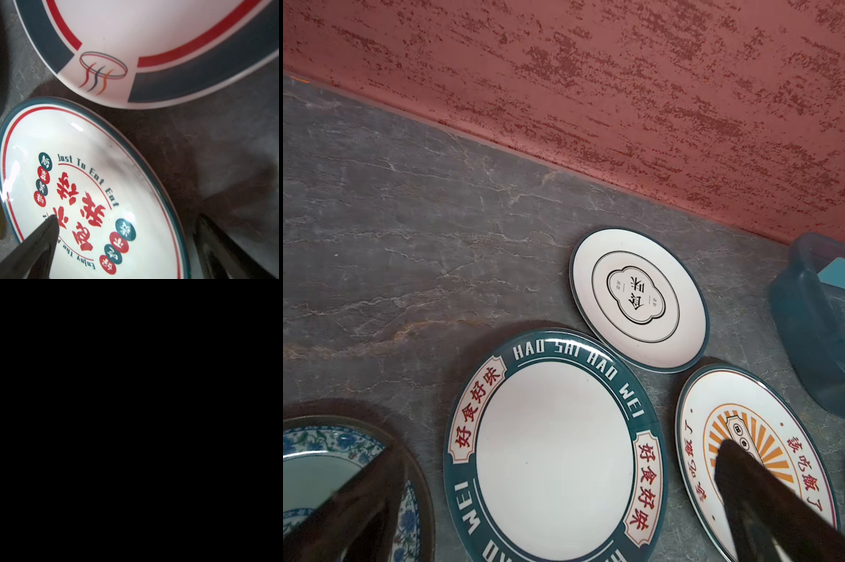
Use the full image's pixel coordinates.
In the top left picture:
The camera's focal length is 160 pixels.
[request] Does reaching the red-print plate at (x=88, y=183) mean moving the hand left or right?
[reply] Left, that's it.
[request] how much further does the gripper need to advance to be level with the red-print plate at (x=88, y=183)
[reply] Around 3.4 centimeters forward.
